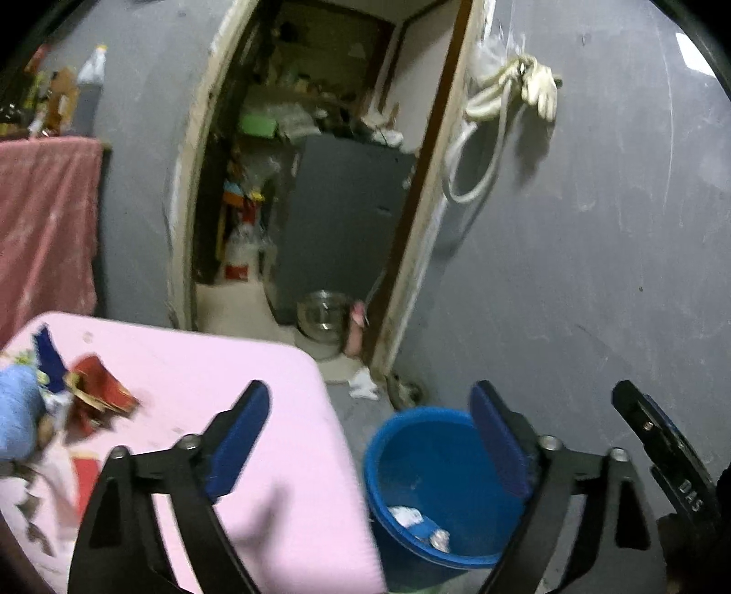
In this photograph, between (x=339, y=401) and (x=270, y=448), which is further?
(x=339, y=401)

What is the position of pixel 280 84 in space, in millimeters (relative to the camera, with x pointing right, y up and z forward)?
(-588, 1508, 1377)

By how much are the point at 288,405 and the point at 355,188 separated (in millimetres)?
1012

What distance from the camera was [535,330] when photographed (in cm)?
60.7

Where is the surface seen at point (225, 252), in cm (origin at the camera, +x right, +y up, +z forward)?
(-83.3, 32.4, 147.6)

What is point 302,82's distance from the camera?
143.8 cm

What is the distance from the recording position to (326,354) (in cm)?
110.1

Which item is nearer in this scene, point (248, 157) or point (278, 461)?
point (278, 461)

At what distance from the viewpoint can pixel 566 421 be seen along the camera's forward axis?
488 millimetres

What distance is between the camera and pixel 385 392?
1038 millimetres

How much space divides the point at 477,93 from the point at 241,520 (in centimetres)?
100.7

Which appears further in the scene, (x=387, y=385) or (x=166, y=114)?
(x=387, y=385)

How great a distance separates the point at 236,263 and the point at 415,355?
44.85 inches

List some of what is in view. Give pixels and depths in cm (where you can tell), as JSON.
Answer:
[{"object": "pink table", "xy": [219, 375], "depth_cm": 25.9}, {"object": "blue bucket", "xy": [434, 480], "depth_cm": 44.3}, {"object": "grey wall", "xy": [594, 229], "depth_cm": 45.5}, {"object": "open doorway", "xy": [311, 160], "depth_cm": 94.8}, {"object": "steel pot", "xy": [322, 315], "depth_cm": 102.7}, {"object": "red cloth", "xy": [46, 220]}]

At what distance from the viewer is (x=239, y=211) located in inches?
56.39

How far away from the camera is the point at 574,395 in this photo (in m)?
0.48

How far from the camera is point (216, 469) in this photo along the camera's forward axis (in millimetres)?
63

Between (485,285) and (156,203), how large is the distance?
931mm
